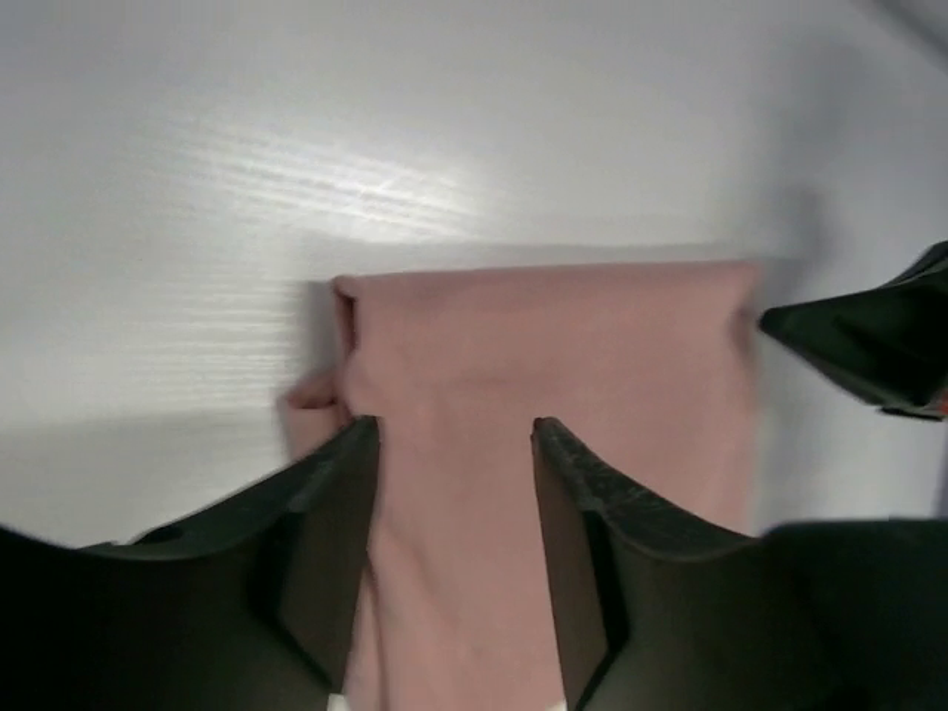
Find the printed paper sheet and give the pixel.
not in this picture
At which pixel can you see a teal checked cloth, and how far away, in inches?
no teal checked cloth in this image
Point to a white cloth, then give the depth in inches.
no white cloth in this image
